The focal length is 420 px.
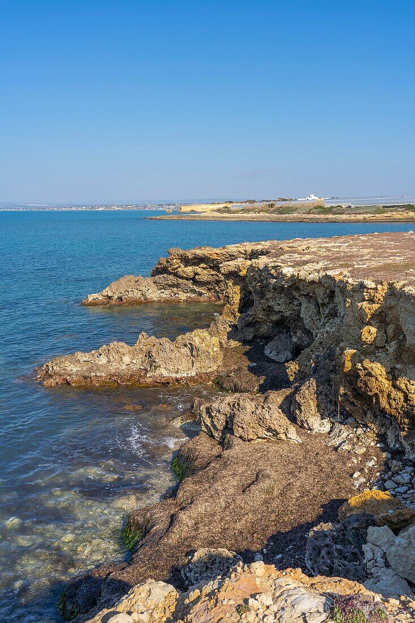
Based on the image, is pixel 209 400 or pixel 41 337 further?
pixel 41 337

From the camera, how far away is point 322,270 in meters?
22.2

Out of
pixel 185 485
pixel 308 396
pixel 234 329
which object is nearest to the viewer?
pixel 185 485

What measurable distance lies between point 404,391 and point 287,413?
16.4 feet

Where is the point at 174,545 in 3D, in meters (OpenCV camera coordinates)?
(-0.93, 6.52, 11.80)

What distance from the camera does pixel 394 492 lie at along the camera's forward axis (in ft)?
41.0

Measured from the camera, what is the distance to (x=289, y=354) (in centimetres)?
2495

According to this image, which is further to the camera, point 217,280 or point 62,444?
point 217,280

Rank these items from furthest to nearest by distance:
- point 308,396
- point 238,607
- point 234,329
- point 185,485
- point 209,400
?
point 234,329
point 209,400
point 308,396
point 185,485
point 238,607

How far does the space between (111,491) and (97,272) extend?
5332 cm

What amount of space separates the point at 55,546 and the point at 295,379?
12.6 m

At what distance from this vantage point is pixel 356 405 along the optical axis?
16141 millimetres

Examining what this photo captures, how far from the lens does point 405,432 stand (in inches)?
564

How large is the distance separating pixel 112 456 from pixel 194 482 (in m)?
4.96

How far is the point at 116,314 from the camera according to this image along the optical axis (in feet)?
135

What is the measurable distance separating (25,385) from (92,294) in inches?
830

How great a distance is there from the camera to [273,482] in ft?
44.9

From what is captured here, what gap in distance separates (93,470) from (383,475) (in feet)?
35.6

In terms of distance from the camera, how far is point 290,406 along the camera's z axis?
18000mm

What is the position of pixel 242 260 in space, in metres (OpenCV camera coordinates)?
(2.64, -3.82, 31.92)

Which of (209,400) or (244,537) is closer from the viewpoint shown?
(244,537)

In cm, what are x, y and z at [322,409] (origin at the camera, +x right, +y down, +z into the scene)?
(464, 395, 1712)

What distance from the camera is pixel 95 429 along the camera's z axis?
66.3 ft
